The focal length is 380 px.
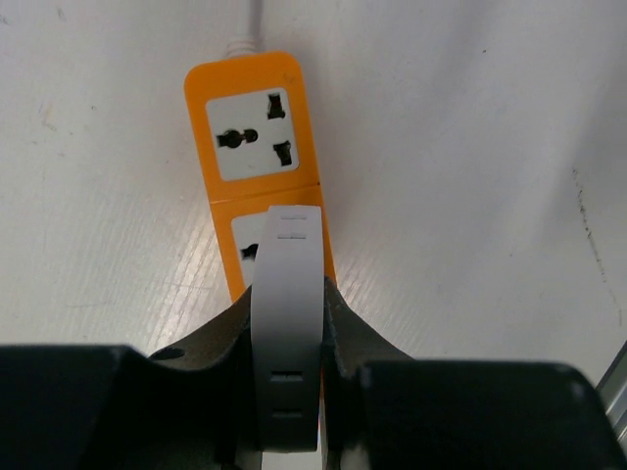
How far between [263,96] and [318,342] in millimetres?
110

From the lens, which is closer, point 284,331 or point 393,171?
point 284,331

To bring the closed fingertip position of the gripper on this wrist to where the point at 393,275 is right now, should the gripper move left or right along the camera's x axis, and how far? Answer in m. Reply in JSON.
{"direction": "right", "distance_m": 0.050}

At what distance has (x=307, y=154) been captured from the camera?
16.2 centimetres

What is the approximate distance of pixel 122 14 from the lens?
172 mm

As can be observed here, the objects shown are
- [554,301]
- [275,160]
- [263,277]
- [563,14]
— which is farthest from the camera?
[554,301]

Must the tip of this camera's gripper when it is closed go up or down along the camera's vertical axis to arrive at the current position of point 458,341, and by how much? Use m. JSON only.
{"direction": "down", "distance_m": 0.041}

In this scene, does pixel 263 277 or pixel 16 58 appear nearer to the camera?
pixel 263 277

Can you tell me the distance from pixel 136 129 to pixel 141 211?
0.131ft

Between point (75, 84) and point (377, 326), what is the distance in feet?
0.633

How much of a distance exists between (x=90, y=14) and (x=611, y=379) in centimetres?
34.2

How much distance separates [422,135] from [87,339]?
0.206 metres

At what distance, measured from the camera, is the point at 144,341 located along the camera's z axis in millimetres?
207

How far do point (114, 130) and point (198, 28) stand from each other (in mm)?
62

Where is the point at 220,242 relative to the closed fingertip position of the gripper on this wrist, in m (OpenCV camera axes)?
(-0.034, -0.016, 0.018)

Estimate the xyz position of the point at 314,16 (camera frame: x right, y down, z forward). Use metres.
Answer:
(0.001, -0.103, 0.176)

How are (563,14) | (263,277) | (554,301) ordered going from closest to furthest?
(263,277) < (563,14) < (554,301)

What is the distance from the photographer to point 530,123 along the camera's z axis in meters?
0.192

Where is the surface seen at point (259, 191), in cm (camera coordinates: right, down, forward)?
(-2.3, -2.0, 16.4)

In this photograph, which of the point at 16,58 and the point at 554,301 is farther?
the point at 554,301

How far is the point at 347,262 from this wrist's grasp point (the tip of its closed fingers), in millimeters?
60

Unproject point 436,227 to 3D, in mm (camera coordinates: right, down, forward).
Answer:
(65, -5, 202)

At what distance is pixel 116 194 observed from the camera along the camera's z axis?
0.620 feet

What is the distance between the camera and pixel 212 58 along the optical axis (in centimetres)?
17.8

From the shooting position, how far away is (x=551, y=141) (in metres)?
0.195

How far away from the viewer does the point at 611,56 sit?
187 millimetres

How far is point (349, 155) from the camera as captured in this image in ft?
0.627
